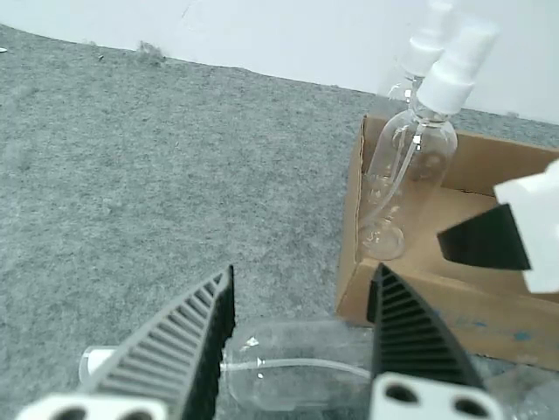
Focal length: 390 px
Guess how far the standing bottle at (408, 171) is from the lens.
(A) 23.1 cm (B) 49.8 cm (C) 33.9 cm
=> A
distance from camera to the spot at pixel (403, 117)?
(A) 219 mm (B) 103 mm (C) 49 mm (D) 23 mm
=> A
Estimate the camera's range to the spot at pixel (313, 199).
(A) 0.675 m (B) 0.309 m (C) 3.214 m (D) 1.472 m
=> B
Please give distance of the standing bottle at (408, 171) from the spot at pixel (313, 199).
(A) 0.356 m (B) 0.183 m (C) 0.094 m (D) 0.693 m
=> C
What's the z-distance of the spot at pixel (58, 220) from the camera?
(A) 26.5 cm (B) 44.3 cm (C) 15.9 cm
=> A
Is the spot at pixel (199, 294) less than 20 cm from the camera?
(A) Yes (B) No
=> A
